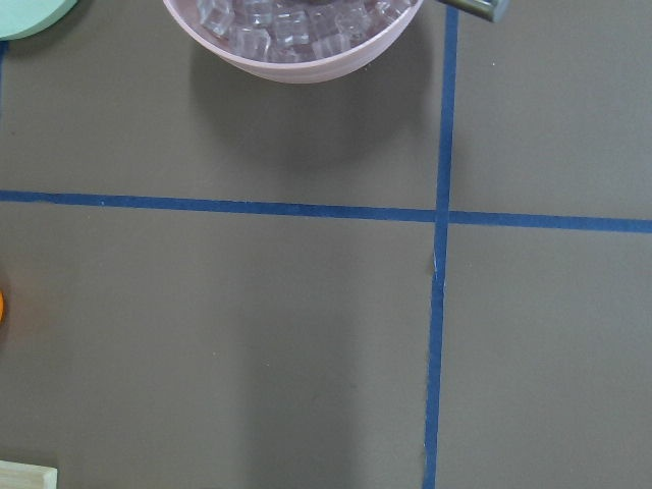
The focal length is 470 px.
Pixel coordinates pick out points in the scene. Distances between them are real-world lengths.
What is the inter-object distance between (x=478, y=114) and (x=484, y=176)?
51 mm

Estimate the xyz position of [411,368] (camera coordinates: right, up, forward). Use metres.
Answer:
(0.066, -0.098, 0.369)

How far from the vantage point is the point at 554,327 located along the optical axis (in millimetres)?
360

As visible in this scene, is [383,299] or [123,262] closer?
[383,299]

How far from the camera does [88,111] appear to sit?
1.366ft

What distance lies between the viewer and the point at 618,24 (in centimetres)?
37.0

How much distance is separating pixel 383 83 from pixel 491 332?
218mm

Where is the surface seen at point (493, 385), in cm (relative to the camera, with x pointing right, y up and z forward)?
(12.8, -11.0, 36.1)

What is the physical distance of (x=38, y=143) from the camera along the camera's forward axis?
0.420 metres

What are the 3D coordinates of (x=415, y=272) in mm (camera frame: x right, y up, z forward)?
(70, -24, 374)

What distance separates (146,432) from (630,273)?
15.89 inches

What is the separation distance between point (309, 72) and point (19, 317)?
0.327 m

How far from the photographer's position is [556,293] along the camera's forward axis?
1.185 feet

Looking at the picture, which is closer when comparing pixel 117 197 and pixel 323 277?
pixel 323 277

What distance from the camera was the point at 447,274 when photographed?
0.371 meters

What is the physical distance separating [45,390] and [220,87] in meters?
0.300

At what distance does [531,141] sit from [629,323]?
0.157 metres

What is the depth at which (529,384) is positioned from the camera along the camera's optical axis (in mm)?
359

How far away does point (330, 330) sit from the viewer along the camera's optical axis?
14.90 inches

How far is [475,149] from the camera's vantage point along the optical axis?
37.6 centimetres

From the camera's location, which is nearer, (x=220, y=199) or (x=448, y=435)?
(x=448, y=435)
